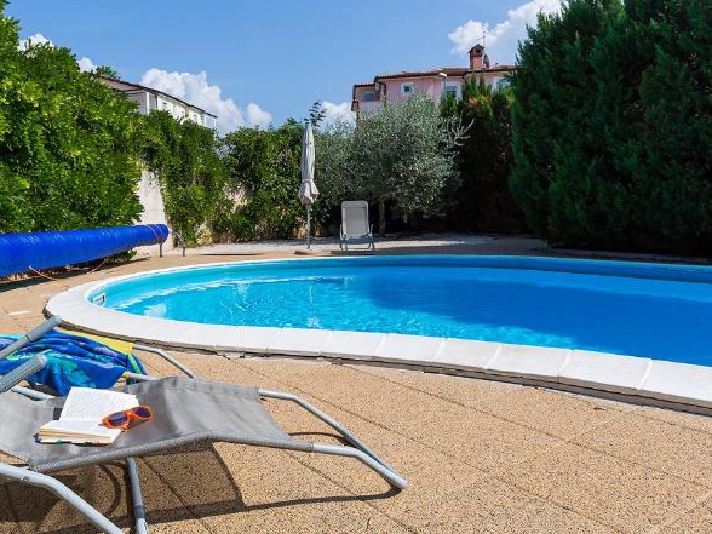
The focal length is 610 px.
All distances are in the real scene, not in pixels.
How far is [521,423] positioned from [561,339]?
3.81m

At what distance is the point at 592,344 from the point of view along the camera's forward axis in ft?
21.5

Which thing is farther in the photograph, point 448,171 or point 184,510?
point 448,171

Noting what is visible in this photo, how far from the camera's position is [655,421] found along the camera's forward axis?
3123 millimetres

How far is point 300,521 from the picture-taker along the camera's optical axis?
2.06 m

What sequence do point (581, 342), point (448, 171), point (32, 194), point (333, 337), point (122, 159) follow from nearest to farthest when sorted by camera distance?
1. point (333, 337)
2. point (581, 342)
3. point (32, 194)
4. point (122, 159)
5. point (448, 171)

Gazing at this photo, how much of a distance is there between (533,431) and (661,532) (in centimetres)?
88

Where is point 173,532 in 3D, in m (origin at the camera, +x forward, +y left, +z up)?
(1.95, 0.60, -0.87)

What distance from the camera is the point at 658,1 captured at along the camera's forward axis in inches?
477

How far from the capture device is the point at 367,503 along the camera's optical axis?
2211mm

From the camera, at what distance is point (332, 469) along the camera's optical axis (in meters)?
2.48

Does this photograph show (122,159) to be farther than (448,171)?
No

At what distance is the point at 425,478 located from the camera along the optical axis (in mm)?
2420

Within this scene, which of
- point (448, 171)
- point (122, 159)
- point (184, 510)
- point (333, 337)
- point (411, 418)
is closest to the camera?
point (184, 510)

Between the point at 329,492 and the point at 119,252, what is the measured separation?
890cm

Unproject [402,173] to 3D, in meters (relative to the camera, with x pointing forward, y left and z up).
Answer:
(16.24, -1.15, 2.44)

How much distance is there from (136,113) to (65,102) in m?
2.72

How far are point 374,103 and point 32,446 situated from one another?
154 ft

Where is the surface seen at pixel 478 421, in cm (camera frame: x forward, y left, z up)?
(307, -57, -74)

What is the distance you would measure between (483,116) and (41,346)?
15.5 meters

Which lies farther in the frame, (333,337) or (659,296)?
(659,296)

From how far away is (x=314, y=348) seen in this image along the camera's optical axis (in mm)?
4227

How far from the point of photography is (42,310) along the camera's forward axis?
6.00 metres
